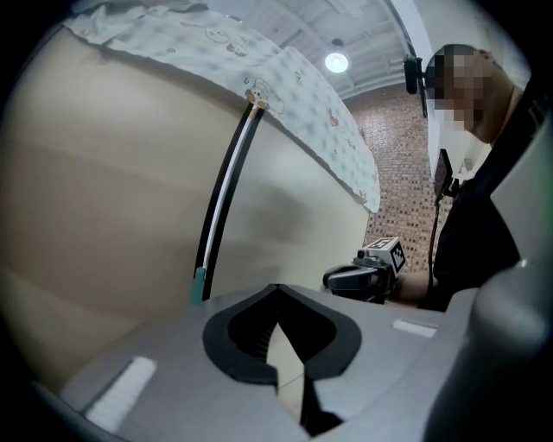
the black handle at x=227, y=181 distance to camera: 0.24 metres
est. distance the black handle at x=227, y=181 to the teal sleeve at x=200, y=283: 0.21 metres
Distance (the spot at x=259, y=211, the spot at x=257, y=266): 0.13 metres
camera range to the teal sleeve at x=200, y=283: 0.22 metres
farther from camera (the spot at x=341, y=280 vs the spot at x=325, y=205): the spot at x=325, y=205
estimated depth of the spot at x=252, y=123: 0.24 metres
deeper of the spot at x=379, y=116 and the spot at x=257, y=266: the spot at x=379, y=116
